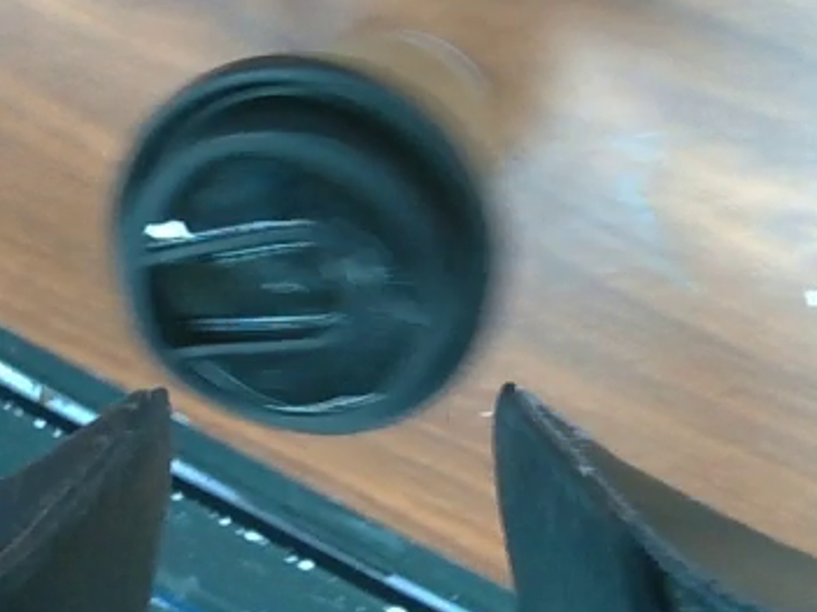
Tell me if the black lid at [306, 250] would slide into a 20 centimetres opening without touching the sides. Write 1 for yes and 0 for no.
1
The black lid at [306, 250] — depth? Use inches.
7.2 inches
